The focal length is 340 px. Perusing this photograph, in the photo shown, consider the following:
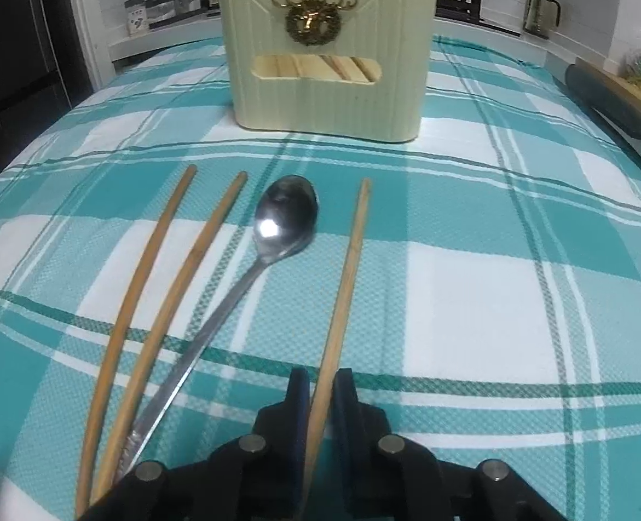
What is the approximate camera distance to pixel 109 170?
0.794ft

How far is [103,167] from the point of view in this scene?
247 millimetres

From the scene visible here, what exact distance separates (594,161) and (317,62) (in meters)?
0.291

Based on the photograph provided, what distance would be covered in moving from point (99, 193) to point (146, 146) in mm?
69

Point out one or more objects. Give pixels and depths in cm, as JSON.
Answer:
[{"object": "spoon", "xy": [238, 288], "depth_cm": 15.4}]

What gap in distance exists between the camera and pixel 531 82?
429 millimetres

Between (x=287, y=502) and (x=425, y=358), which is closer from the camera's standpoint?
(x=287, y=502)

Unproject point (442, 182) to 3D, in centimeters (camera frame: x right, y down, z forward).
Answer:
(8.1, -5.3, 21.0)

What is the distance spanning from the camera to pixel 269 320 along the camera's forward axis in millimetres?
143

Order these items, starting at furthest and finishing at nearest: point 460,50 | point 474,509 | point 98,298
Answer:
point 460,50, point 98,298, point 474,509

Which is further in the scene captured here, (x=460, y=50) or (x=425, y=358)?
(x=460, y=50)

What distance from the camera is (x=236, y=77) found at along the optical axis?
0.235 meters

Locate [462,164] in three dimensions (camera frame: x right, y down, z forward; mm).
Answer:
(105, -73, 227)

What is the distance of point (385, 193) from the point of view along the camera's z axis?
201 millimetres

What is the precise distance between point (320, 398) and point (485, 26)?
843 mm

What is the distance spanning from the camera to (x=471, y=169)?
22.4 centimetres

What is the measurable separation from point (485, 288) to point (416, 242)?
44 mm

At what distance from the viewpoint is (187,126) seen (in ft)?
0.922
